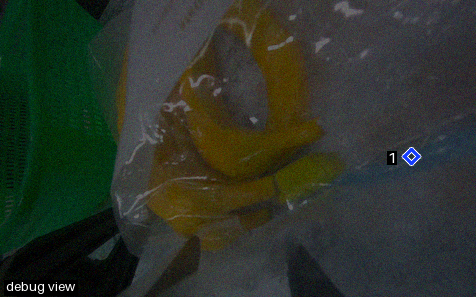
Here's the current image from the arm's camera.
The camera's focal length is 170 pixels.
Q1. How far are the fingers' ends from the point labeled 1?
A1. Around 11.1 centimeters.

